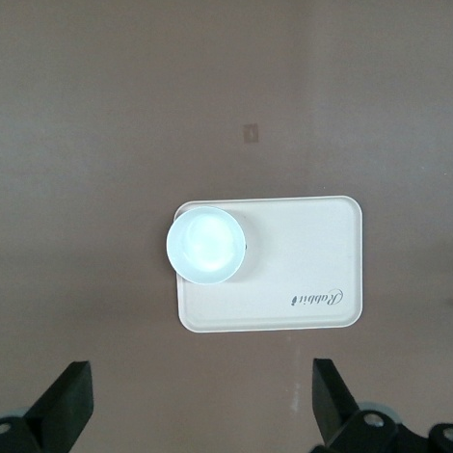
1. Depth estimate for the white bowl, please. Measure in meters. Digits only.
0.598
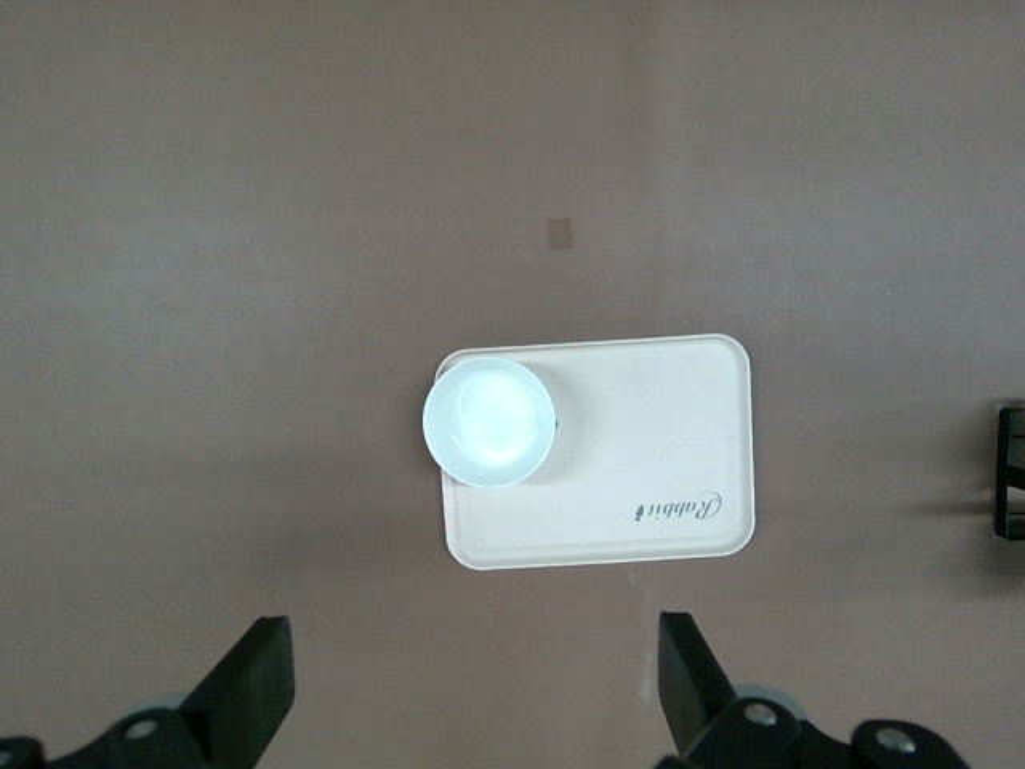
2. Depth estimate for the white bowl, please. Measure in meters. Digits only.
0.593
